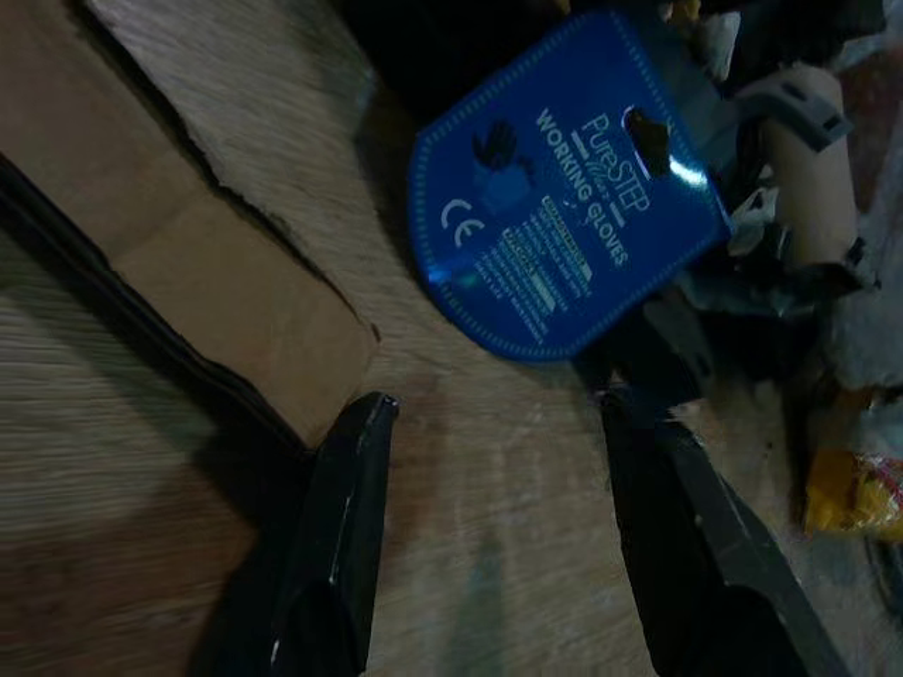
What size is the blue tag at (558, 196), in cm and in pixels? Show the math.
True size ≈ 6.8 cm
Opposite edges: (430, 292), (674, 110)
Size in pixels = √((674 − 430)² + (292 − 110)²) = 304 px
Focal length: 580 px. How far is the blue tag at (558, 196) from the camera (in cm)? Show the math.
Depth = focal length × true size / size in pixels = 580 × 6.8 / 304 = 13.0 cm
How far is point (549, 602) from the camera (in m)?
0.141
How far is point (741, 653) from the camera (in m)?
0.065
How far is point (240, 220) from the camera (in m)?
0.090
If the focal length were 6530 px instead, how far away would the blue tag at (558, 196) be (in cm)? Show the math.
Depth = focal length × true size / size in pixels = 6530 × 6.8 / 304 = 146.1 cm
